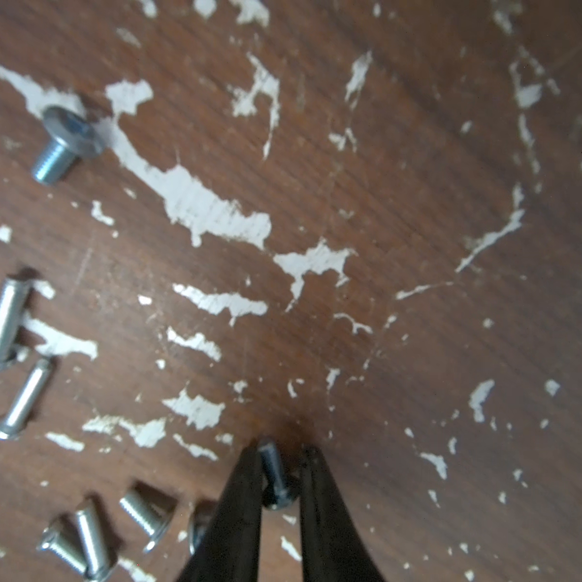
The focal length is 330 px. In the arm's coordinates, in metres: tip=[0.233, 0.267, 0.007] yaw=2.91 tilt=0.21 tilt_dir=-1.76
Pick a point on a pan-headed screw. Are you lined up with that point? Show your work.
Pan-headed screw: pixel (282, 490)
Going straight down, the gripper lands at: (279, 468)
Gap right in the picture ≈ 0.001 m
Gap up in the picture ≈ -0.004 m
Picture right, in the arm's axes = (cos(yaw), sin(yaw)) = (cos(2.91), sin(2.91)) = (-0.973, 0.230)
Picture up, in the arm's axes = (-sin(yaw), cos(yaw)) = (-0.230, -0.973)
Move = gap right · picture right + gap up · picture up = 0.001 · (-0.973, 0.230) + (-0.004) · (-0.230, -0.973) = (0.000, 0.004) m
New position = tip + move = (0.233, 0.267) + (0.000, 0.004) = (0.233, 0.271) m
Distance to move = √(0.000² + 0.004²) = 0.004 m
Lined up (within 0.02 m)? 0.004 < 0.02, so yes
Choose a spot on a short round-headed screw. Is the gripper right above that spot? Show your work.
Short round-headed screw: pixel (153, 520)
Going straight down, the gripper lands at: (279, 468)
Gap right in the picture ≈ -0.037 m
Gap up in the picture ≈ -0.015 m
Picture right, in the arm's axes = (cos(yaw), sin(yaw)) = (cos(2.91), sin(2.91)) = (-0.973, 0.230)
Picture up, in the arm's axes = (-sin(yaw), cos(yaw)) = (-0.230, -0.973)
Move = gap right · picture right + gap up · picture up = -0.037 · (-0.973, 0.230) + (-0.015) · (-0.230, -0.973) = (0.039, 0.006) m
New position = tip + move = (0.233, 0.267) + (0.039, 0.006) = (0.272, 0.273) m
Distance to move = √(0.039² + 0.006²) = 0.039 m
Lined up (within 0.02 m)? 0.039 ≥ 0.02, so no
